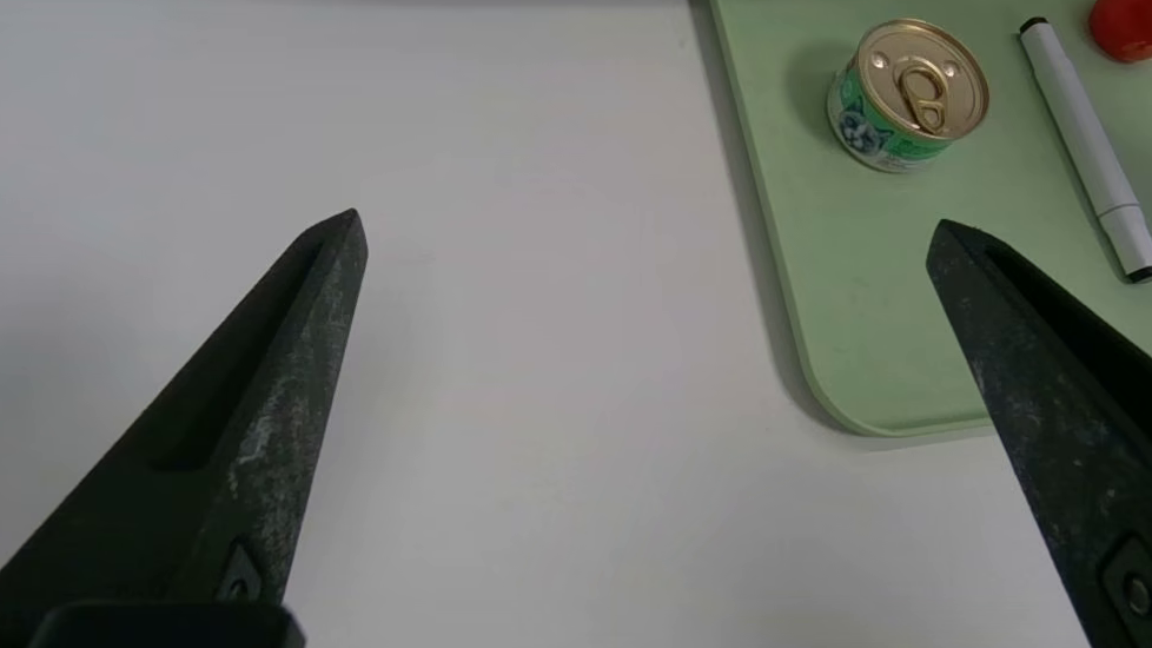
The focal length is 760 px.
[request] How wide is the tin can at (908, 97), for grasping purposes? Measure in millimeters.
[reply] Around 59 mm
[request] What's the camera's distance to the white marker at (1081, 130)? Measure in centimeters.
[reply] Around 38 cm
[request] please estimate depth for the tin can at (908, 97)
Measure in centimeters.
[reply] Around 34 cm
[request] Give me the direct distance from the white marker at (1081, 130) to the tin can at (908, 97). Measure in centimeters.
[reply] Around 12 cm
